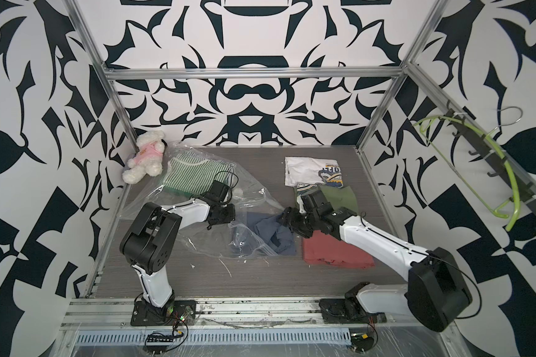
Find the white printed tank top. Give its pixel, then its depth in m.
(298, 170), 1.110 m
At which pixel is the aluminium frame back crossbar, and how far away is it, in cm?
(252, 72), 97.6 cm
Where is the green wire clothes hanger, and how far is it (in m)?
(513, 223), 0.536 m
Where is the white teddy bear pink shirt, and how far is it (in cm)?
(148, 159), 104.4 cm
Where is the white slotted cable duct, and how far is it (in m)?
(309, 337), 0.717 m
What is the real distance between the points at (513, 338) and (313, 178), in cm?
71.2
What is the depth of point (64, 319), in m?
0.741
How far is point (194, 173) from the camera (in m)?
1.069
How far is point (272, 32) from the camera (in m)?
0.843
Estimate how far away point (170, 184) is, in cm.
102.7
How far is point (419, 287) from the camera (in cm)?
42.4
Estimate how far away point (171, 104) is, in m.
1.071
